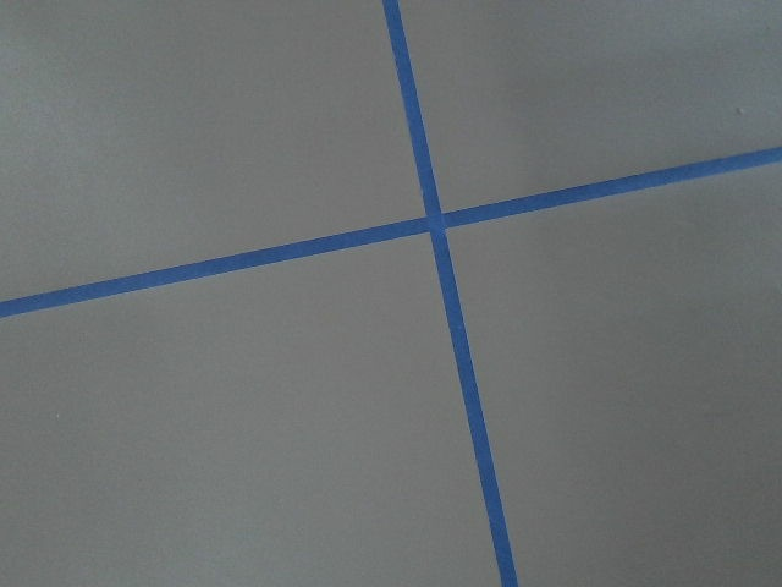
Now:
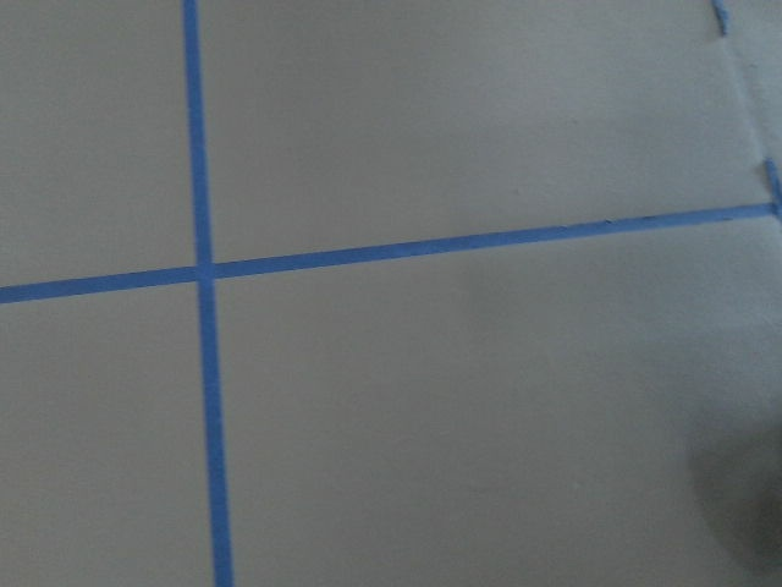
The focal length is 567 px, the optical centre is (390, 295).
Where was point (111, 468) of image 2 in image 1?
[379, 403]
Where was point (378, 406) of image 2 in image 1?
[608, 339]
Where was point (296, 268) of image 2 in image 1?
[520, 212]
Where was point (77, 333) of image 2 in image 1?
[332, 287]
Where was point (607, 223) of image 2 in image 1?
out of view
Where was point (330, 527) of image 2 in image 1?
[571, 447]
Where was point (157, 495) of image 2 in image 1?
[419, 424]
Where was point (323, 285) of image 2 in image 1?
[547, 227]
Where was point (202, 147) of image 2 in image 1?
[418, 96]
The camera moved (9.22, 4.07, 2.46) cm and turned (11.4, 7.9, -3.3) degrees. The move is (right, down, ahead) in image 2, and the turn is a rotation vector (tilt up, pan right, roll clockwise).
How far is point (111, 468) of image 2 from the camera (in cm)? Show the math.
Match in image 1: (379, 403)
Lens distortion: small
Corrected for the turn = (379, 403) rotated by (-11.4, -7.9, 3.3) degrees = (287, 525)
Shift in x = 287 - 111 = 176 px
Pixels from centre = 287 - 390 = -103 px
Depth = (focal length * move right - pixels from centre * move ahead) / shift = (567 * 9.22 - (-103) * 2.46) / 176 = (5227.74 - (-253.38)) / 176 = 5481.12 / 176 = 31.1 cm
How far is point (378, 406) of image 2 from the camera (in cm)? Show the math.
Match in image 1: (608, 339)
Lens distortion: small
Corrected for the turn = (608, 339) rotated by (-11.4, -7.9, 3.3) degrees = (522, 462)
Shift in x = 522 - 378 = 144 px
Pixels from centre = 522 - 390 = 132 px
Depth = (focal length * move right - pixels from centre * move ahead) / shift = (567 * 9.22 - 132 * 2.46) / 144 = (5227.74 - 324.72) / 144 = 4903.02 / 144 = 34.0 cm
